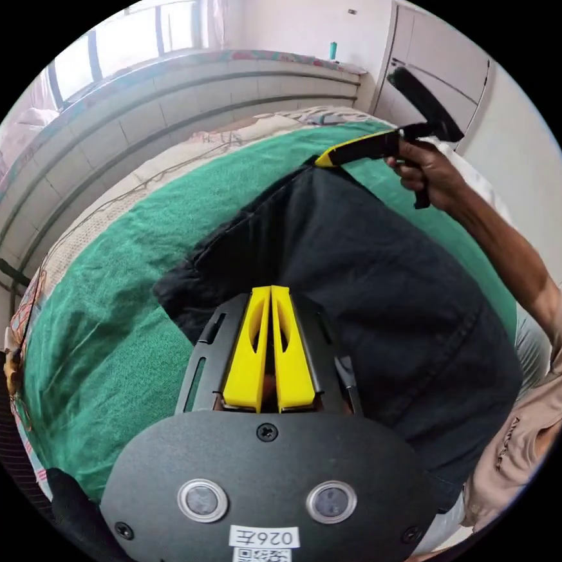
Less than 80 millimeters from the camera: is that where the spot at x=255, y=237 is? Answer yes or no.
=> no
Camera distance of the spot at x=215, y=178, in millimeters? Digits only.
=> 269
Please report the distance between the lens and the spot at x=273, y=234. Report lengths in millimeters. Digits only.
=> 190
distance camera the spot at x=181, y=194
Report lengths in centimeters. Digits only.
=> 24.9
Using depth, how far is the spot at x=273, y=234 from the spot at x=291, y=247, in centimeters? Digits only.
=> 2.4
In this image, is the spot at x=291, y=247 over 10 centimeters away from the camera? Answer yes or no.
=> yes
